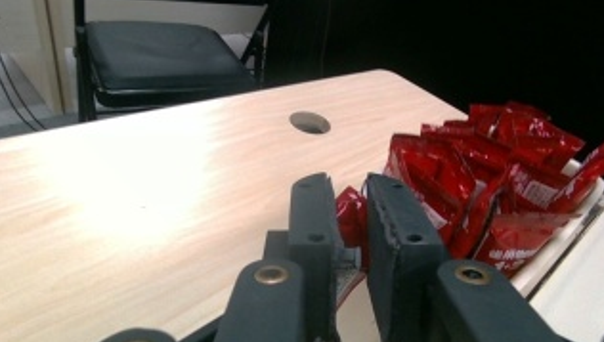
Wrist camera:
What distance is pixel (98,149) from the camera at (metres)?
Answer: 0.371
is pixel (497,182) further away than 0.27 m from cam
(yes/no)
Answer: no
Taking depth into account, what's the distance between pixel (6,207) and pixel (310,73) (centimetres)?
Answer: 148.1
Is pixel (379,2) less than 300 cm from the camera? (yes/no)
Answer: yes
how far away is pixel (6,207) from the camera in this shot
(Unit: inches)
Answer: 11.8
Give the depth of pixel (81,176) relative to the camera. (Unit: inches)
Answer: 13.4
